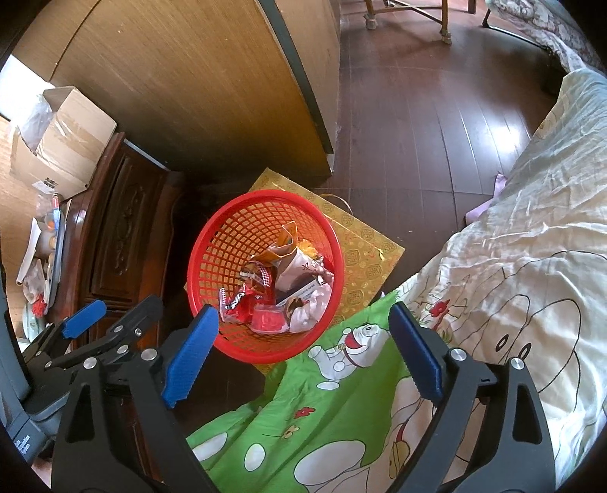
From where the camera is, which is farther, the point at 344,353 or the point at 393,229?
the point at 393,229

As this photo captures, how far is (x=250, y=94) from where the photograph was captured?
0.379 m

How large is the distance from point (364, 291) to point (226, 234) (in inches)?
10.01

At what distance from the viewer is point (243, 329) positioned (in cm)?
31.8

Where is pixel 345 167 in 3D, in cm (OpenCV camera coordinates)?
(12.1, -22.7, 66.8)

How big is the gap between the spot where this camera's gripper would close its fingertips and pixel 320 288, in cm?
18.9

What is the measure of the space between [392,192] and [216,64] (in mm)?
528

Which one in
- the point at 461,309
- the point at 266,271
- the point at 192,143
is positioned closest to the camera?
the point at 461,309

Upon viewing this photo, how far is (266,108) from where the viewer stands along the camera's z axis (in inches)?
16.39

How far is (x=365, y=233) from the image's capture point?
0.434 m

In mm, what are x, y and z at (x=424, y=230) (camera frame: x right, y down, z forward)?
(309, -34, 548)

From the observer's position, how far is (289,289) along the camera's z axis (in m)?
0.337

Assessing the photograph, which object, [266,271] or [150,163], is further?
[150,163]

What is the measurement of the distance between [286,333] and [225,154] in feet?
1.677

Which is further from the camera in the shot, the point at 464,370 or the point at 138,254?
the point at 138,254

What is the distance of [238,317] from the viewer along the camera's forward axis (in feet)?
1.028

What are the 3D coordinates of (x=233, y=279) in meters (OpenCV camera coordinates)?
(-0.114, 0.057, 0.360)

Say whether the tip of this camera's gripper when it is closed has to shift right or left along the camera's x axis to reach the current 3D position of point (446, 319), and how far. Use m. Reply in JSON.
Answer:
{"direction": "right", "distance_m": 0.142}

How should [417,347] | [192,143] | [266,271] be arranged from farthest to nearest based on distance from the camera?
[192,143] → [266,271] → [417,347]

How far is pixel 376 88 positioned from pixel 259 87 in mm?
591

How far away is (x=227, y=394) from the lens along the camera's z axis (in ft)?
1.935

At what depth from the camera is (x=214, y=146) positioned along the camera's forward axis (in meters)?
0.560

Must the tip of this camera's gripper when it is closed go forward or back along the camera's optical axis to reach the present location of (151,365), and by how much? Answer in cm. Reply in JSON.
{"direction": "back", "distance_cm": 6.9}

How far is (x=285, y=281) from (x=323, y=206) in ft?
0.662

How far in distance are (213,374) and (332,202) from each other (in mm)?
647

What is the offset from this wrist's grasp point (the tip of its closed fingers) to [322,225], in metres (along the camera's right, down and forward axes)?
(0.019, -0.057, 0.131)

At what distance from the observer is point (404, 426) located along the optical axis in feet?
0.368
